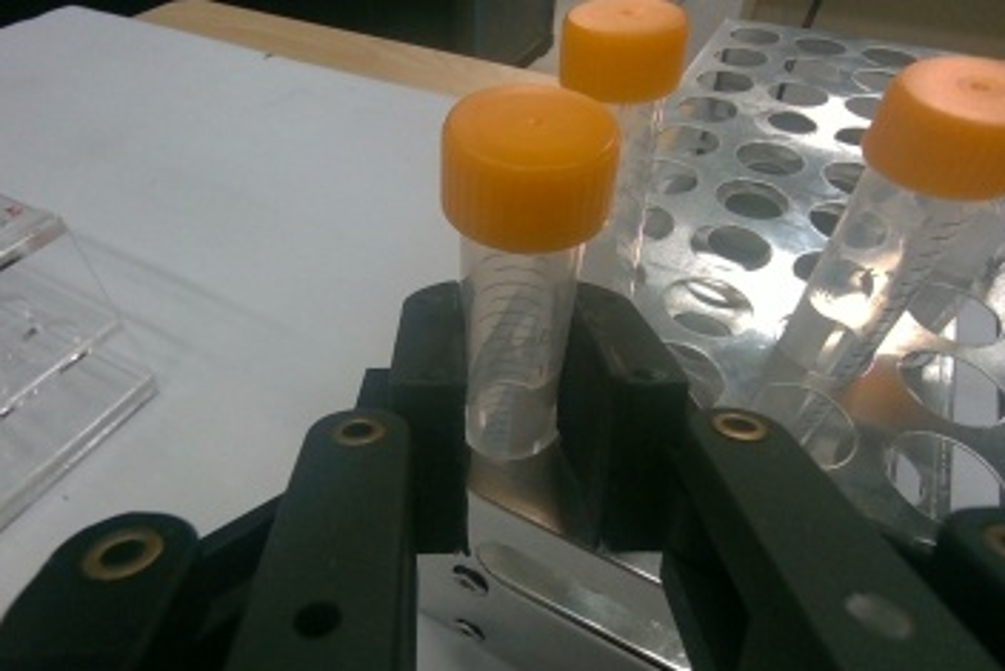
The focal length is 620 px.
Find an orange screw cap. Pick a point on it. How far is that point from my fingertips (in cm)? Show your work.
Where the fingertips would meet: at (516, 390), depth ≈ 11.2 cm
Orange screw cap: at (966, 124), depth ≈ 7.9 cm
Forward = object depth − fingertip depth = 7.9 − 11.2 = -3.3 cm
Right of the fingertips ≈ 5.6 cm
Down from the fingertips ≈ -3.7 cm
Total distance = √(forward² + right² + down²) = √((-3.3)² + 5.6² + (-3.7)²) = 7.5 cm
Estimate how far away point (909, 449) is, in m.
0.106
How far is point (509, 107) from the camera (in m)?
0.065
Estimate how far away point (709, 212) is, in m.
0.156
